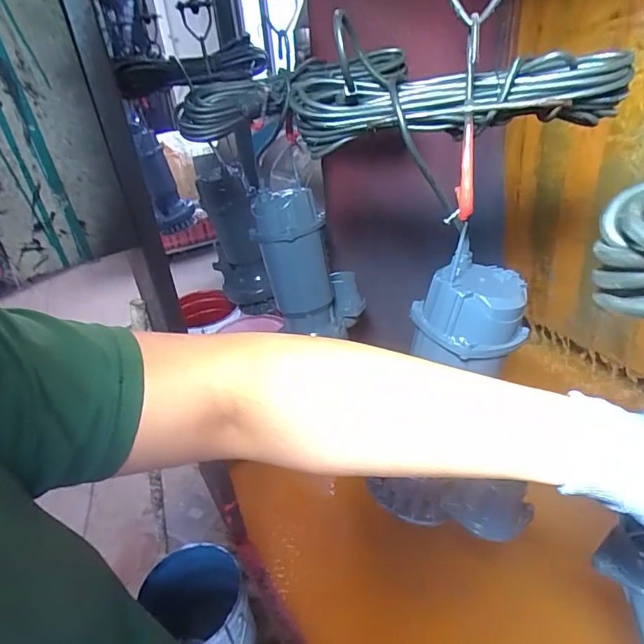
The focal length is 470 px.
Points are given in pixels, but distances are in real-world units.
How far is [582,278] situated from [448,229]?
1.428 feet

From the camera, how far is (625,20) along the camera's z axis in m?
1.022

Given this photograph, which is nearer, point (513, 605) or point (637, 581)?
point (637, 581)

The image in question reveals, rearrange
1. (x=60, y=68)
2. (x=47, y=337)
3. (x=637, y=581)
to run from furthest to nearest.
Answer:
(x=60, y=68), (x=637, y=581), (x=47, y=337)

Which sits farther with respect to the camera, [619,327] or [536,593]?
[619,327]

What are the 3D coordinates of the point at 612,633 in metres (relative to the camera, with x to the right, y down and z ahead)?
(0.601, 0.645, 0.981)

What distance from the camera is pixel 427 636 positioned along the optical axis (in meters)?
1.074

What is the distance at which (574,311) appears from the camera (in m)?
1.406

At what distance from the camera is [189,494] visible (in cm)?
195.1

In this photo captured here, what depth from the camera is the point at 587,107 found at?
0.507 m

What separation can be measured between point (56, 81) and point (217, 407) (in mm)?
559

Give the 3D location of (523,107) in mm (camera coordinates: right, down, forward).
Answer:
(216, -230, 508)

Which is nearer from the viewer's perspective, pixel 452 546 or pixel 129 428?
pixel 129 428

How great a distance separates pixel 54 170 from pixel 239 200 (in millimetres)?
533

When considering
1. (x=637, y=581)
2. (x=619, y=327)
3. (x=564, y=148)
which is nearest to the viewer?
(x=637, y=581)

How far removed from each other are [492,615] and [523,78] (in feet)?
3.598

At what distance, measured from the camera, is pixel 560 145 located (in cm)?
120.6

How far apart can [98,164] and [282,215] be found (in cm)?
33.0

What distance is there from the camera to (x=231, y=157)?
115.1 cm

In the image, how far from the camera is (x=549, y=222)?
1348 mm

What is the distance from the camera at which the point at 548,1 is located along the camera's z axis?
1.124 metres

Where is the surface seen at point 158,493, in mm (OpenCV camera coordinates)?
(-450, 471, 1303)

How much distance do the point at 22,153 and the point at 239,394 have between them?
1.779ft
